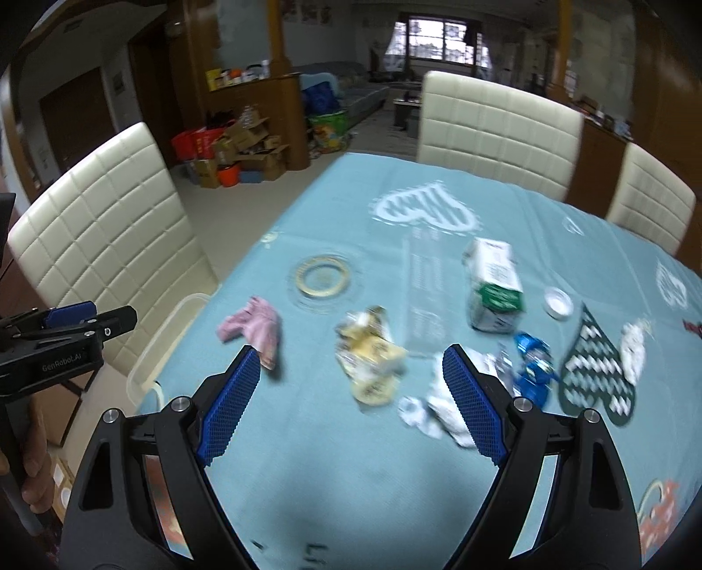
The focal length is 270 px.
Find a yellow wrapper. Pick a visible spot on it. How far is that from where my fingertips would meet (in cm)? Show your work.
Where the fingertips would meet: at (352, 356), depth ≈ 12.9 cm
Yellow wrapper: at (371, 355), depth ≈ 21.3 cm
Forward = object depth − fingertip depth = 21.3 − 12.9 = 8.4 cm
Right of the fingertips ≈ 1.6 cm
Down from the fingertips ≈ 2.3 cm
Distance = √(forward² + right² + down²) = √(8.4² + 1.6² + 2.3²) = 8.9 cm
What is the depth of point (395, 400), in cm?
20.8
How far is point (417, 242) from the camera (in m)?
0.308
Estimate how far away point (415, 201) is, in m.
0.403
